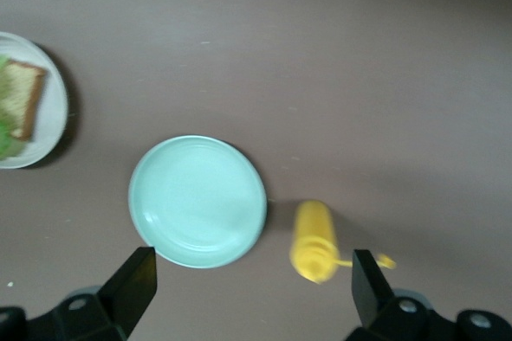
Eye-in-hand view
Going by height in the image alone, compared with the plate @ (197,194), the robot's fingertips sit lower.
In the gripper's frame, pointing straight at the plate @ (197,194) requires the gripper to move down.
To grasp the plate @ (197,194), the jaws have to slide left.
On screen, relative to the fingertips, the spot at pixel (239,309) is lower.
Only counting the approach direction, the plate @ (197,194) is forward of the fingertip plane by 33 centimeters.
